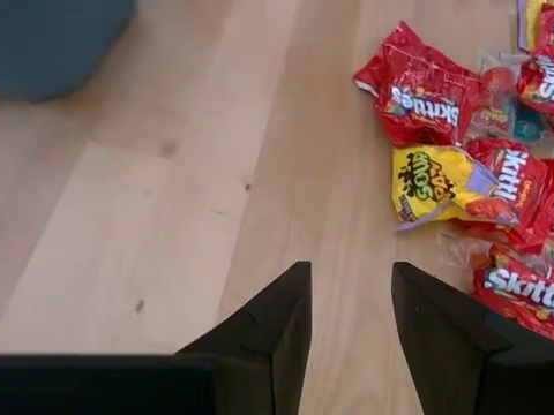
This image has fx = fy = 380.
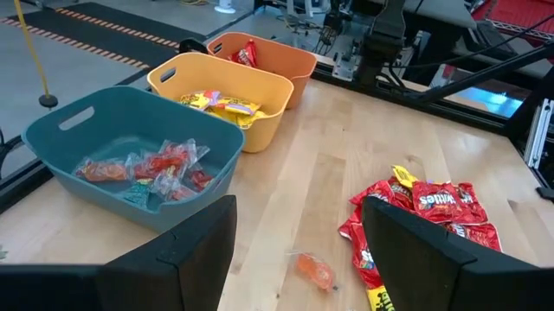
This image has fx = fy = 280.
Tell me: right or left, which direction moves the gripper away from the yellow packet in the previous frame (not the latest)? left
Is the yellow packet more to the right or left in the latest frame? right
